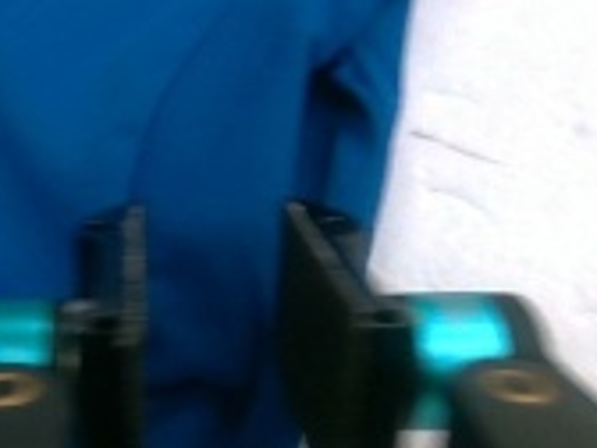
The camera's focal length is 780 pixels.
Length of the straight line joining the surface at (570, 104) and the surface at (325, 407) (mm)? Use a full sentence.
As the crow flies, the surface at (570, 104) to the surface at (325, 407) is 86 mm.

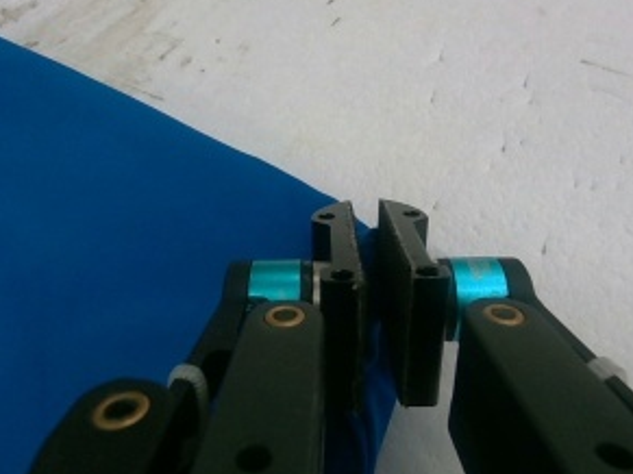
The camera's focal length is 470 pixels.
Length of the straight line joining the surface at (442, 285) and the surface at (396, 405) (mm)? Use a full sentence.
As the crow flies, the surface at (442, 285) to the surface at (396, 405) is 27 mm.

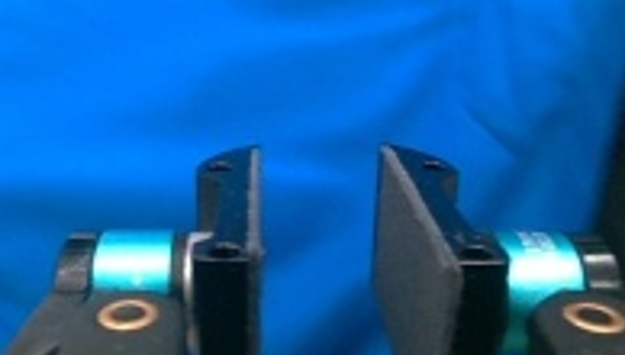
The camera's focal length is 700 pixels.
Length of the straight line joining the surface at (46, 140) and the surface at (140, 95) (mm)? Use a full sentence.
As the crow flies, the surface at (46, 140) to the surface at (140, 95) is 26 mm.

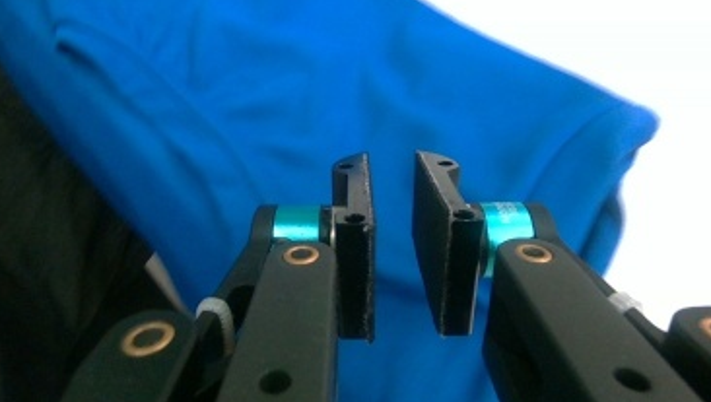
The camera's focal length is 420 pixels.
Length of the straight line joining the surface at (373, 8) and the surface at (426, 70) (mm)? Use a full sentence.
As the crow flies, the surface at (373, 8) to the surface at (426, 70) is 50 mm.

